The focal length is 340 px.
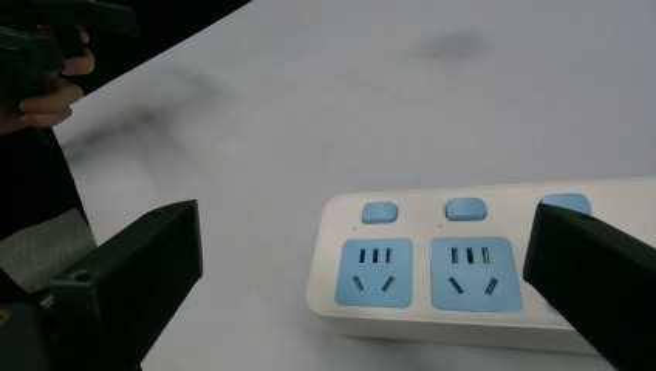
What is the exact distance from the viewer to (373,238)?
16.7 centimetres

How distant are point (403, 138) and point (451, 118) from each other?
0.126ft

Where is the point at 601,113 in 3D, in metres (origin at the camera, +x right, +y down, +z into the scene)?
(0.173, -0.045, 0.211)

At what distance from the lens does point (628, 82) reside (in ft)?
0.72

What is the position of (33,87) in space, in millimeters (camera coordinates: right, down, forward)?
(-273, -91, 310)

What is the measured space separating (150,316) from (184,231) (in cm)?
2.1

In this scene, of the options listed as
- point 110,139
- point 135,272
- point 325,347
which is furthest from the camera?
point 110,139

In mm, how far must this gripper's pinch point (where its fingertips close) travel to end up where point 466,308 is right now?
66

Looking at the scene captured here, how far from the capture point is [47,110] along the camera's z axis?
1.046 ft

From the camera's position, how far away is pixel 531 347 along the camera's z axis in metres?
0.14

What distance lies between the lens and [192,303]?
207 mm

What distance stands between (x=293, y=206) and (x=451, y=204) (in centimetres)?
11.1

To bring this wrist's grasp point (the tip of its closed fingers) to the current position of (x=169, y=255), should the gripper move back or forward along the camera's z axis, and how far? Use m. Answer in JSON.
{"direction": "back", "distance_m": 0.036}

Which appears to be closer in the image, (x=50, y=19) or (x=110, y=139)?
(x=50, y=19)

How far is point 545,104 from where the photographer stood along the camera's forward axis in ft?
0.75

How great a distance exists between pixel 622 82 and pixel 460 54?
4.65 inches

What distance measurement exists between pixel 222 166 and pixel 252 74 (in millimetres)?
149

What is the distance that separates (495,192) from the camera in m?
0.17

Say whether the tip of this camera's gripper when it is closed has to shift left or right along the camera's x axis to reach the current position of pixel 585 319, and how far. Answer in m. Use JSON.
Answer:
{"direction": "right", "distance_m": 0.047}

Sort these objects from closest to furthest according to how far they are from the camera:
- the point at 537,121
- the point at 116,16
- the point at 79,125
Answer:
the point at 537,121 < the point at 116,16 < the point at 79,125

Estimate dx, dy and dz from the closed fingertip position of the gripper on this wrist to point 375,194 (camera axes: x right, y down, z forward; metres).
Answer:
(0.018, -0.002, 0.074)

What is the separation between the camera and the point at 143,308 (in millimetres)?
67

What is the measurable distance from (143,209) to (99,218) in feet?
0.15

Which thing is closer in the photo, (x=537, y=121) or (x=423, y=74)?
(x=537, y=121)

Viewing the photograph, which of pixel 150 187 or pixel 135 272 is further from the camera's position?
pixel 150 187

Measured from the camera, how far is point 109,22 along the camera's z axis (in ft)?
1.05

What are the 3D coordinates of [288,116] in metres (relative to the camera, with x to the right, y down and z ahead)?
(-0.036, -0.063, 0.312)
